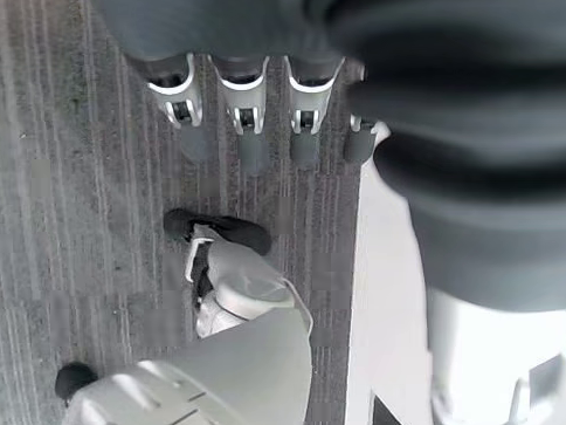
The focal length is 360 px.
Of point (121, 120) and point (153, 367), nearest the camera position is point (153, 367).
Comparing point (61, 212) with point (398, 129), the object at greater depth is point (61, 212).
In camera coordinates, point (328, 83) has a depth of 14.1 cm.
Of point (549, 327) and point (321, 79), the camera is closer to point (549, 327).
